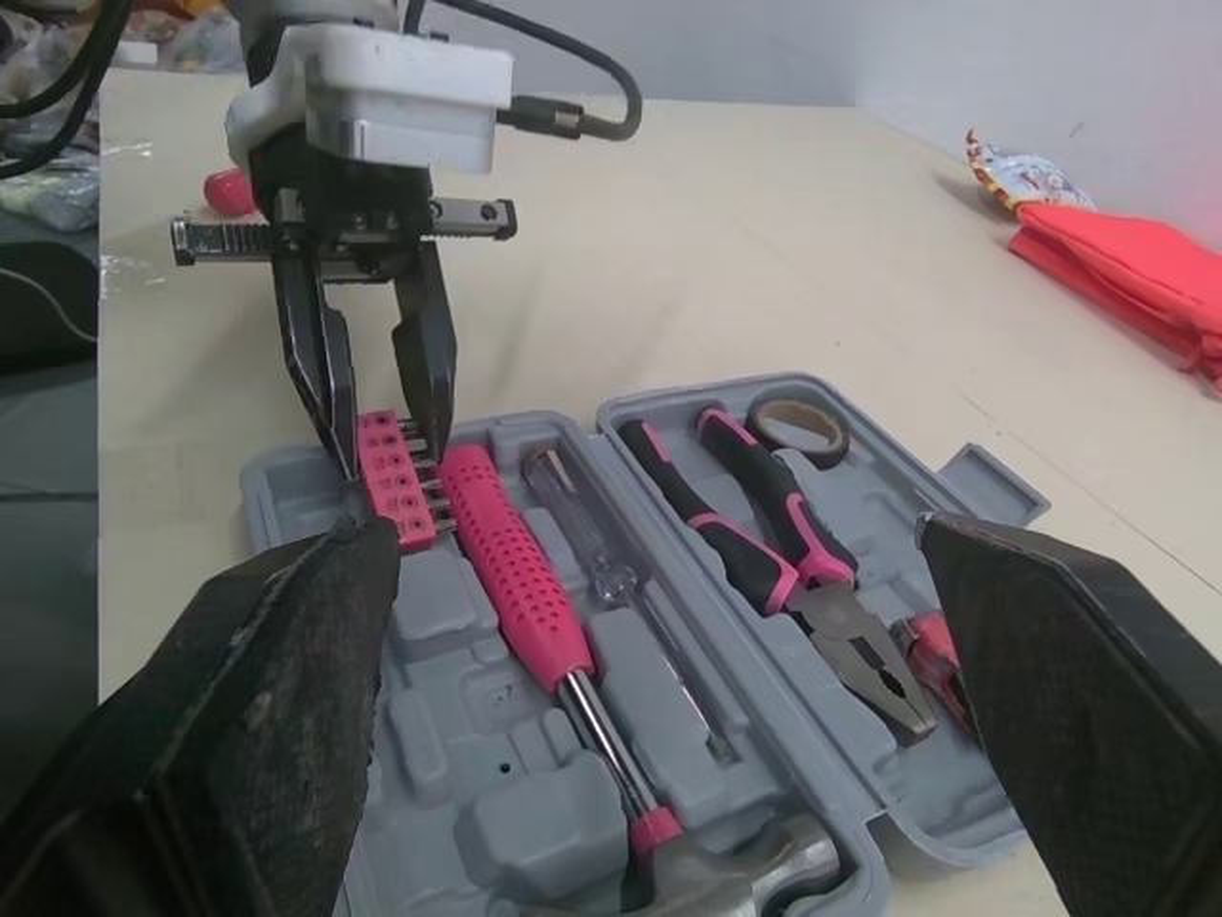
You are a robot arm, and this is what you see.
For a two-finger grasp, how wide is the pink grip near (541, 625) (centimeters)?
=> 2.0 cm
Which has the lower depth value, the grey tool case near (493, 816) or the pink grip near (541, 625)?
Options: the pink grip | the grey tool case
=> the grey tool case
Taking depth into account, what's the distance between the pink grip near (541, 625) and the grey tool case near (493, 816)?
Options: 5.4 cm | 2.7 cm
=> 5.4 cm
